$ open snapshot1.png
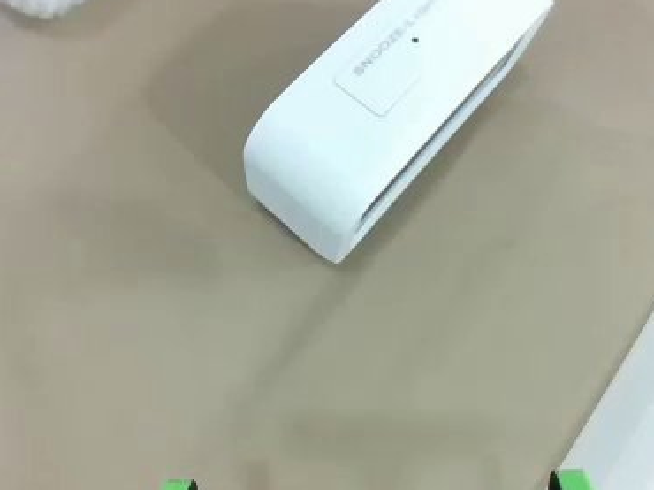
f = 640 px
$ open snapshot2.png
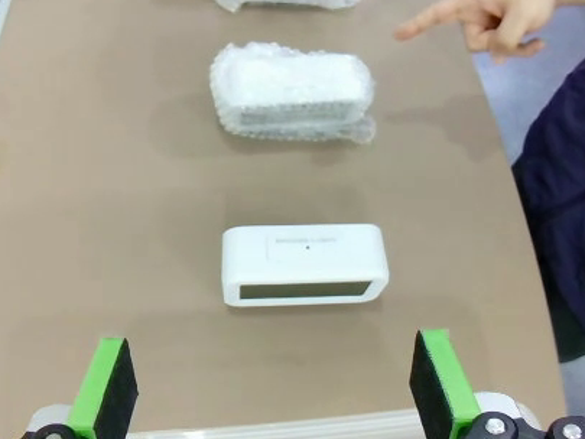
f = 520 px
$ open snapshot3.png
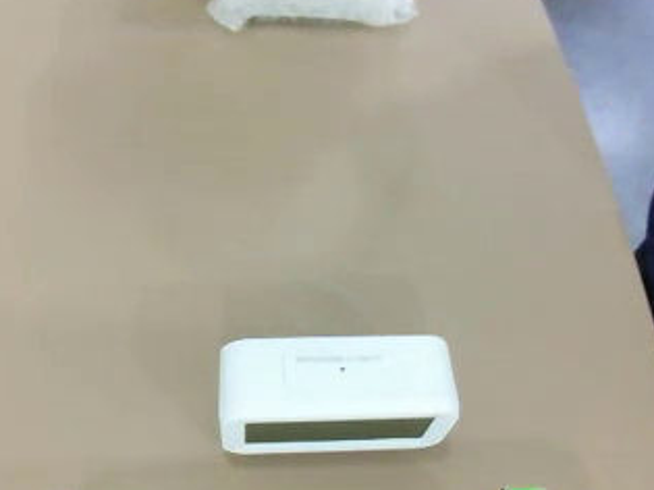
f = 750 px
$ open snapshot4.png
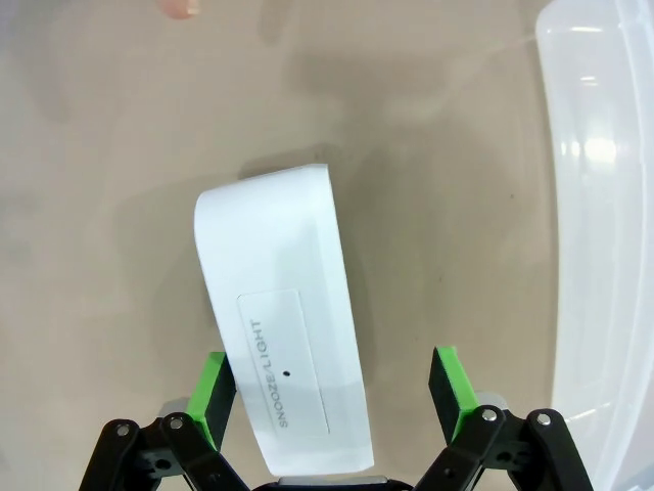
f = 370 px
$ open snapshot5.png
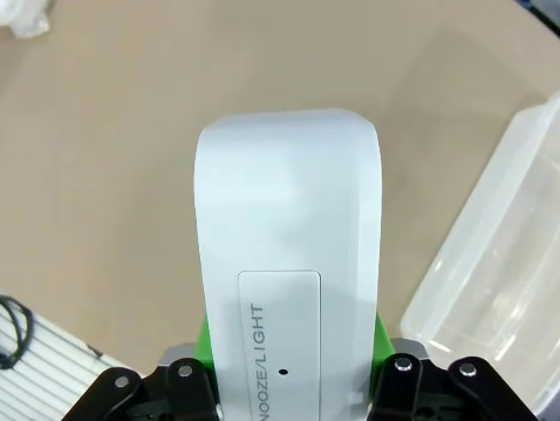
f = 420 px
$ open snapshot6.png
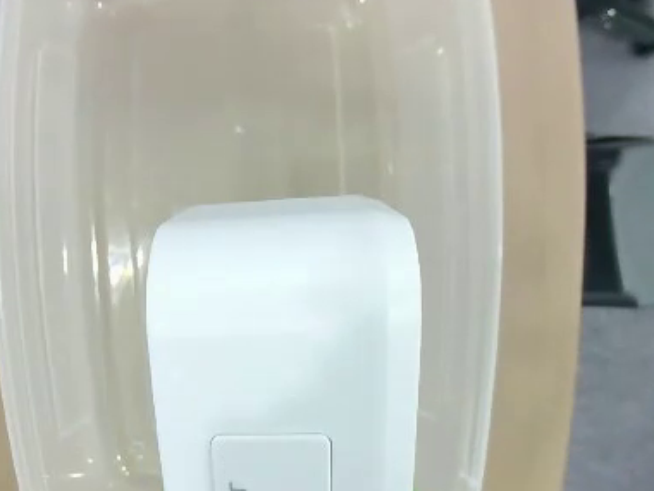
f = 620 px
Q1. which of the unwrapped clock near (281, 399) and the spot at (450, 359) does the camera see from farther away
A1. The spot at (450, 359) is the farther one.

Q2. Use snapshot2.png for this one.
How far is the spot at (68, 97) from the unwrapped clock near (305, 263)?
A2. Close to 33.5 centimeters.

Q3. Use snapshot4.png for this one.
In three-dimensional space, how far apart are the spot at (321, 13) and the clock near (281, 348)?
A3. Estimated: 15.5 centimeters.

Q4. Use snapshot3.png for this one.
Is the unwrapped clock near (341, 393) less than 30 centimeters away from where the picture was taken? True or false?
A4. false

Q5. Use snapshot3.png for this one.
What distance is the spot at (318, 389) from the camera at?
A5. Roughly 40.5 centimeters from the viewpoint.

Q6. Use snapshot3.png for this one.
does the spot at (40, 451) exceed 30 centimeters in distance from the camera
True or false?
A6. true

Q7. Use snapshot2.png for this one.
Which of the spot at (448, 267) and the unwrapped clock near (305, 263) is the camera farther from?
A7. The spot at (448, 267), I'd say.

